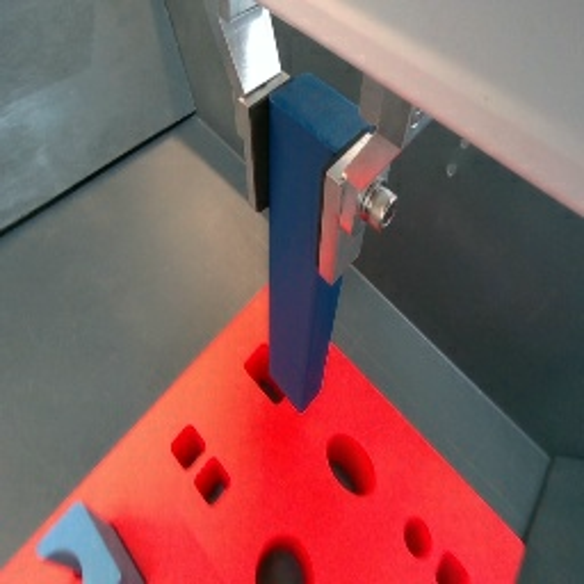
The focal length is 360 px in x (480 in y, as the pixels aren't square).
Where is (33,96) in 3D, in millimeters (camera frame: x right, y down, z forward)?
(-272, -158, 380)

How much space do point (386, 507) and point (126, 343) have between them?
0.244m

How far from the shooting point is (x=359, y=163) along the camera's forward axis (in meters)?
0.112

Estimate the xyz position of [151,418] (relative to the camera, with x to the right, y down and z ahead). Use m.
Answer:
(-0.094, 0.067, 0.248)

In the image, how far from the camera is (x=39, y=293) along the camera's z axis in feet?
1.126

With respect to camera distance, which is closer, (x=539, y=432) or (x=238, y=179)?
(x=539, y=432)

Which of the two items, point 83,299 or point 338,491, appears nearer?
point 338,491

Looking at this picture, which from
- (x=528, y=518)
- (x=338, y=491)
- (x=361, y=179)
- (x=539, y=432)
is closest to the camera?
(x=361, y=179)

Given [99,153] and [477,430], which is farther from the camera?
[99,153]

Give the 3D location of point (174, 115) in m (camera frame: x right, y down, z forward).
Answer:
(-0.146, -0.174, 0.466)

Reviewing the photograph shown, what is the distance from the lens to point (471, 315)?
321mm

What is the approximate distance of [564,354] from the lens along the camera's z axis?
279mm

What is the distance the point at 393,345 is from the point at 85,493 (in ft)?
0.889

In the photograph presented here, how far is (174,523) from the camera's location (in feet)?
0.724

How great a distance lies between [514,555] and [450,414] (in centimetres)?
10.3

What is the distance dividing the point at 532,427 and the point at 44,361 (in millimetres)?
436

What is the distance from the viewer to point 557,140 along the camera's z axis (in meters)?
0.057

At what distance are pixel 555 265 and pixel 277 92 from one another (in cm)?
24.9

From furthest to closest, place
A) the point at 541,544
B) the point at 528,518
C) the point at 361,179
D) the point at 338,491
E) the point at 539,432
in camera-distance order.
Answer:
the point at 539,432 > the point at 528,518 > the point at 541,544 > the point at 338,491 > the point at 361,179

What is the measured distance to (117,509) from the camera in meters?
0.221

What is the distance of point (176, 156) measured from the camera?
17.51 inches

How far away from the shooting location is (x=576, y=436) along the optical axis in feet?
0.956
